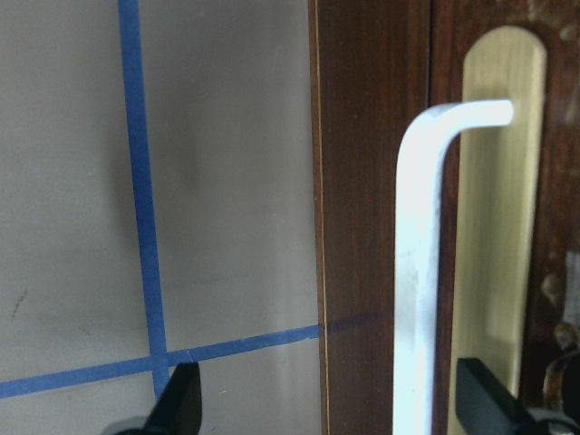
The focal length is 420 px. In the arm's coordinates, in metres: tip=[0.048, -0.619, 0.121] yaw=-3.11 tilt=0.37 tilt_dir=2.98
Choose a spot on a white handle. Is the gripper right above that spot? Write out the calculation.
White handle: at (430, 135)
Going straight down, the gripper lands at: (244, 275)
Gap right in the image: about 0.017 m
Gap up in the image: about 0.087 m
Image right, in the arm's axes = (cos(yaw), sin(yaw)) = (cos(-3.11), sin(-3.11)) = (-1.000, -0.032)
Image up, in the arm's axes = (-sin(yaw), cos(yaw)) = (0.032, -1.000)
Move = gap right * image right + gap up * image up = 0.017 * (-1.000, -0.032) + 0.087 * (0.032, -1.000) = (-0.014, -0.088) m
Goal = tip + move = (0.048, -0.619) + (-0.014, -0.088) = (0.034, -0.707) m
Distance to move = sqrt((-0.014)^2 + (-0.088)^2) = 0.089 m
Lined up (within 0.02 m)? 0.089 >= 0.02, so no
